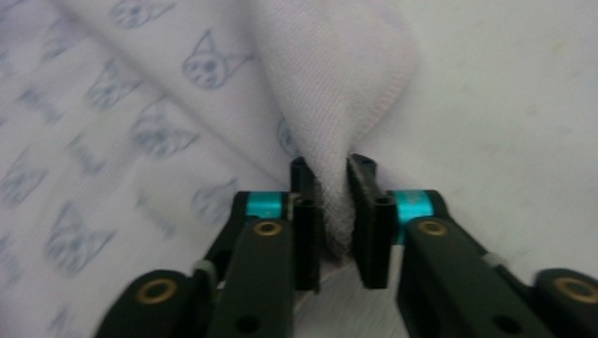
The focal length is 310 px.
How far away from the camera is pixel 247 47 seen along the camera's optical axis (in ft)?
0.487

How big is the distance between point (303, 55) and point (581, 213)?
105 mm

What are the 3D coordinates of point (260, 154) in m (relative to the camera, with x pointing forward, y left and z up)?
(0.129, 0.016, 0.006)

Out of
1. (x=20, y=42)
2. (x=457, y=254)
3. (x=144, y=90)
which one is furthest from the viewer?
(x=20, y=42)

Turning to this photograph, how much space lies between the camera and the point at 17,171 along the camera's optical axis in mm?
153

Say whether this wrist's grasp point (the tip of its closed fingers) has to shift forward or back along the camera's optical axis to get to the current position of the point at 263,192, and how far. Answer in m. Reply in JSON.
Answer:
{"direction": "back", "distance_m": 0.024}

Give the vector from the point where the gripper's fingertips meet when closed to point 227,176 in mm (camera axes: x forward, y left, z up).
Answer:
(16, 39, 3)

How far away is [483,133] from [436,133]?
0.016 metres

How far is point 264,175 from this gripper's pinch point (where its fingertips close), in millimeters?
23

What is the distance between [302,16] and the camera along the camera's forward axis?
0.355ft

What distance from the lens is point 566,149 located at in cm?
10.7

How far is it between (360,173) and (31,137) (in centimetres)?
17.2

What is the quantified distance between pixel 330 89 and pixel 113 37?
142 mm

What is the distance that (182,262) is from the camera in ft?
0.388

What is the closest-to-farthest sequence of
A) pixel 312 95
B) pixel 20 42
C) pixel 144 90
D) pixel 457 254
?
pixel 457 254 → pixel 312 95 → pixel 144 90 → pixel 20 42

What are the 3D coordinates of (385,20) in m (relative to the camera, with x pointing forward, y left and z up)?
(0.124, -0.036, 0.061)

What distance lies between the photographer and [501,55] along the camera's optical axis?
12.2cm

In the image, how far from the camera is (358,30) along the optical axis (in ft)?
0.380

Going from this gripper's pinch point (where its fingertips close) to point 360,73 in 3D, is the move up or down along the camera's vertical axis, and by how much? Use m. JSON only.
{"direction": "up", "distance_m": 0.039}

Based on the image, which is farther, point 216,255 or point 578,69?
point 578,69

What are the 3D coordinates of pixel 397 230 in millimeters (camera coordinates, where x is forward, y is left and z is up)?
(76, -24, -15)

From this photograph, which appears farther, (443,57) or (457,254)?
(443,57)

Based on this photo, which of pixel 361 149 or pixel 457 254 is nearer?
pixel 457 254

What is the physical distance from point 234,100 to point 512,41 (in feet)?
0.389

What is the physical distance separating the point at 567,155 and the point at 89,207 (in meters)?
0.192

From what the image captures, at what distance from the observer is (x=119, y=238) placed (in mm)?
130

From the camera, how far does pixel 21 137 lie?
15.9cm
